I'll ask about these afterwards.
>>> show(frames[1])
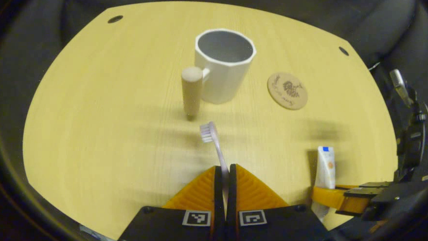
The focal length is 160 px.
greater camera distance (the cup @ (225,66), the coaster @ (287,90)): coaster
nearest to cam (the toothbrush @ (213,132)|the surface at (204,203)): surface at (204,203)
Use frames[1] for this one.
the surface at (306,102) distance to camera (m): 0.30
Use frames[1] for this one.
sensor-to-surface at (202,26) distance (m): 0.37
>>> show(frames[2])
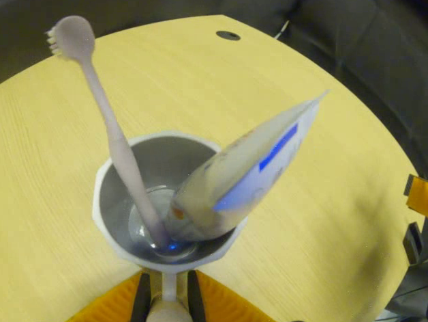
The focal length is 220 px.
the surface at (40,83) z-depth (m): 0.24
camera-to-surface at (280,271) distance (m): 0.18
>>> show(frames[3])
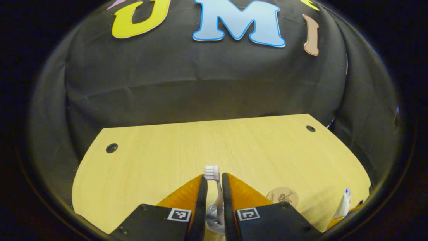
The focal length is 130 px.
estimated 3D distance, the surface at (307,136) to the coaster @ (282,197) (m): 0.38
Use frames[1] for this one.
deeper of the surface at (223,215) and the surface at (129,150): surface at (129,150)
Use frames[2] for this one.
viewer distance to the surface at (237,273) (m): 0.18
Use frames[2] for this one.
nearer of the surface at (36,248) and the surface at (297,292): surface at (36,248)
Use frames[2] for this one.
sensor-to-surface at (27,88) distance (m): 0.23
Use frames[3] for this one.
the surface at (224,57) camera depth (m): 0.45
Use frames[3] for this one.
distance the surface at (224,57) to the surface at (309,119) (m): 0.65
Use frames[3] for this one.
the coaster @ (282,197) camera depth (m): 0.23
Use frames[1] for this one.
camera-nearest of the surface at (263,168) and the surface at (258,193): surface at (258,193)
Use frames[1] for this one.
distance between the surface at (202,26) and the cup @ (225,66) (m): 0.30
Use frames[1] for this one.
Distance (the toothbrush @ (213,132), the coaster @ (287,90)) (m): 0.24
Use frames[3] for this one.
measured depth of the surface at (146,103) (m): 0.49
